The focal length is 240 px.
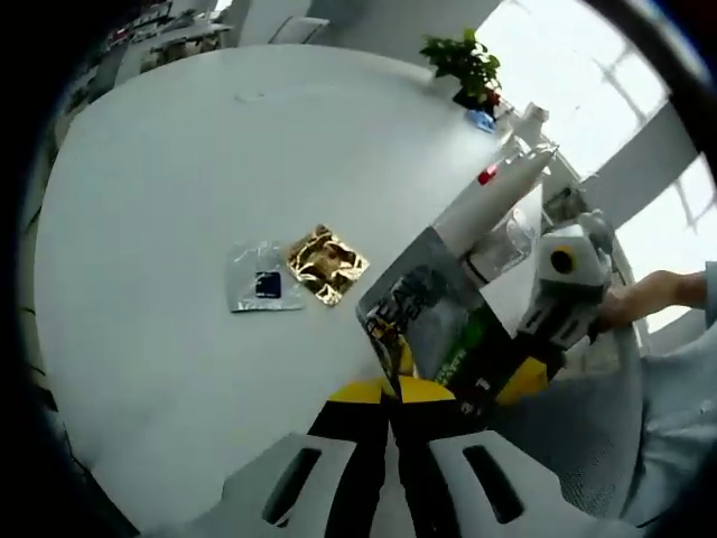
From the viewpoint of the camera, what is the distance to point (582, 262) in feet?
0.499

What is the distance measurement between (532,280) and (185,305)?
479mm

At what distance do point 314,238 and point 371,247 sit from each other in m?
0.058

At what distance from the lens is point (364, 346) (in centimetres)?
18.7

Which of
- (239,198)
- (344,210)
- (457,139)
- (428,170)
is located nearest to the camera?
(239,198)

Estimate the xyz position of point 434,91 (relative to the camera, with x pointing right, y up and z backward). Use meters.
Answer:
(0.220, 0.759, -0.747)

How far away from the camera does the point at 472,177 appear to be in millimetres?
438

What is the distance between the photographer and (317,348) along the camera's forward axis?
0.562 feet

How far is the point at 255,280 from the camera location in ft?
0.567

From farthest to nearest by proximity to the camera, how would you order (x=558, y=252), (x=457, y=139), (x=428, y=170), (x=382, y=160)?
1. (x=457, y=139)
2. (x=428, y=170)
3. (x=382, y=160)
4. (x=558, y=252)

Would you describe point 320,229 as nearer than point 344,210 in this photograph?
Yes

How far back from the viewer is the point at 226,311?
0.152 meters

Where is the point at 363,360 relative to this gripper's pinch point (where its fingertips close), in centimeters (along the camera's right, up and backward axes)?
(-1.1, -1.8, -5.7)

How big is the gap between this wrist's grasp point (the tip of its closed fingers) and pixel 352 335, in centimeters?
6.6

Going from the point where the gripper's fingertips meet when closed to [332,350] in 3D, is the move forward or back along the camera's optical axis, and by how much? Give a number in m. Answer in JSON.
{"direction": "forward", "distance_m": 0.051}

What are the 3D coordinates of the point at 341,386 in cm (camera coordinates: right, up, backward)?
(-3.0, -8.4, -16.4)

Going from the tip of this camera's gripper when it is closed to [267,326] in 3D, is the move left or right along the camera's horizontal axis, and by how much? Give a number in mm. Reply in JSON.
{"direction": "left", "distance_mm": 84}

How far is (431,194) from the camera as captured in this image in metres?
0.333

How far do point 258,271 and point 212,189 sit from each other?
0.112 meters

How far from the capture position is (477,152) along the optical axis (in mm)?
553

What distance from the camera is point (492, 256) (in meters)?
0.154

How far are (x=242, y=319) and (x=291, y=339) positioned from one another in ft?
0.136

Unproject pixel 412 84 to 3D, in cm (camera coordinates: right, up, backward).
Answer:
(12.7, 75.6, -71.3)

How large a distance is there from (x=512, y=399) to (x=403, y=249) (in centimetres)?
18.4

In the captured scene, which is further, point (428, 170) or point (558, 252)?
point (428, 170)

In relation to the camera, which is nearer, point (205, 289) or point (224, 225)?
point (205, 289)

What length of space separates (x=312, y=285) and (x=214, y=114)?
12.81 inches
